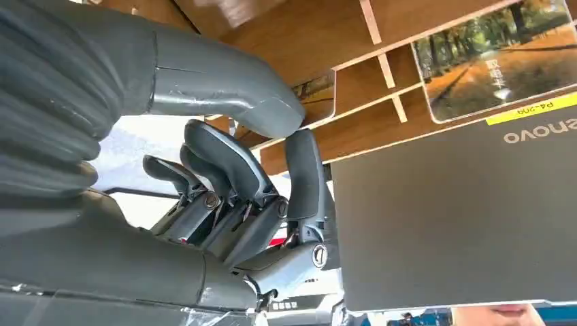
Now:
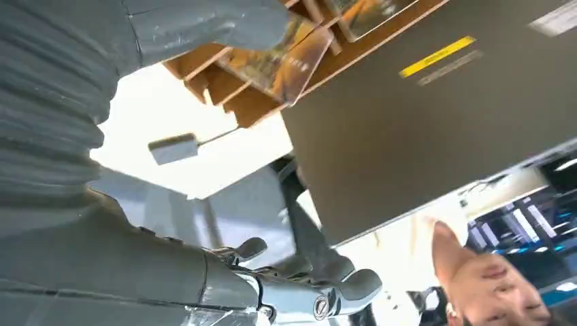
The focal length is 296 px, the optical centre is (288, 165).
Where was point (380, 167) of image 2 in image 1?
[425, 238]
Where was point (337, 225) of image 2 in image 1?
[359, 291]
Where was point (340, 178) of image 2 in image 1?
[375, 235]
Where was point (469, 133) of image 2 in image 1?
[551, 233]
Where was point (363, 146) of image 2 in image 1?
[412, 204]
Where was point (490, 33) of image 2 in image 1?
out of view
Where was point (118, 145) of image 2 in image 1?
[156, 122]
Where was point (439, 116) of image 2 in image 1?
[516, 195]
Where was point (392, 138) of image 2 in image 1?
[449, 205]
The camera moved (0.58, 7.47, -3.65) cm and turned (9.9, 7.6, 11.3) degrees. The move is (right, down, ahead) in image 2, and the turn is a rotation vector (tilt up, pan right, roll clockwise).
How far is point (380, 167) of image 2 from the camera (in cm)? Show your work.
Match in image 1: (425, 238)
Lens distortion: small
Without the rotation = (425, 238) rotated by (-9.9, -7.6, -11.3) degrees = (402, 264)
Parallax in y = 264 - 167 = 97 px
Pixels from centre = 264 - 165 = 99 px
Depth = (focal length * move down - pixels from centre * move ahead) / parallax = (296 * 7.47 - 99 * (-3.65)) / 97 = (2211.12 - (-361.35)) / 97 = 2572.47 / 97 = 26.5 cm
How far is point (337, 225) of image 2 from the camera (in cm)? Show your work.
Match in image 1: (359, 291)
Lens distortion: small
Without the rotation = (359, 291) rotated by (-9.9, -7.6, -11.3) degrees = (353, 337)
Parallax in y = 337 - 225 = 112 px
Pixels from centre = 337 - 165 = 172 px
Depth = (focal length * move down - pixels from centre * move ahead) / parallax = (296 * 7.47 - 172 * (-3.65)) / 112 = (2211.12 - (-627.8)) / 112 = 2838.92 / 112 = 25.3 cm
